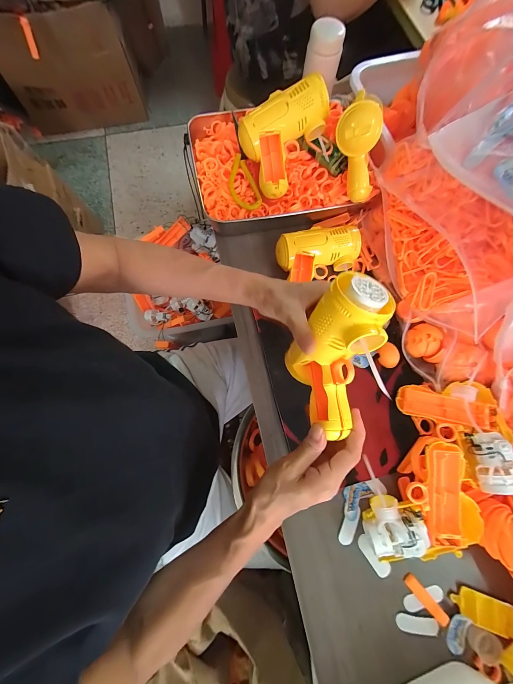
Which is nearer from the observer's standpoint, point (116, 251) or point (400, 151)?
point (116, 251)

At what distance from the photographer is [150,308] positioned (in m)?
0.667

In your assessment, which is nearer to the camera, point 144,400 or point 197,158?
point 144,400

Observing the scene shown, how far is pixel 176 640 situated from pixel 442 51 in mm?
674

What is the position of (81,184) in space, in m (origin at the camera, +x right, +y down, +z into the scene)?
(-0.904, -0.815, 1.307)

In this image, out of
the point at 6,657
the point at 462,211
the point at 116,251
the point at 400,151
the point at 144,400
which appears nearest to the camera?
the point at 6,657

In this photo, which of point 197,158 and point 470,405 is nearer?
point 470,405

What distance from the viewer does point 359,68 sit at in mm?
464

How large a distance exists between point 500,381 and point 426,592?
28.4cm

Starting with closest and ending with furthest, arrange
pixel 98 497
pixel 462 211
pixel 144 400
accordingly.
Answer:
pixel 98 497, pixel 144 400, pixel 462 211

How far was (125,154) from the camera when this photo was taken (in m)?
1.355

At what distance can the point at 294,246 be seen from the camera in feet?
1.285

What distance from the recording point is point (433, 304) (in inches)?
14.23

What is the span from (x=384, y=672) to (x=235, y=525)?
26.0cm

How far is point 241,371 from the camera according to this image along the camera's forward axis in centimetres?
50.9

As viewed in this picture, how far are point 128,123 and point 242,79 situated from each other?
88.4cm

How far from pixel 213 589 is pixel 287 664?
1.278 ft

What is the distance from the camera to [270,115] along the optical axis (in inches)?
13.97

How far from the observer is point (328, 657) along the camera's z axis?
303 mm

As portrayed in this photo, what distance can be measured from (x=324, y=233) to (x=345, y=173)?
0.343ft

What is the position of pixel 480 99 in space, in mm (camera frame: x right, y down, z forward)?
(257, -278, 289)

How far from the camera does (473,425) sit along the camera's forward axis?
1.114ft

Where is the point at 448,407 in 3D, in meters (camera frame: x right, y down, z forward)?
(0.266, 0.091, 0.349)
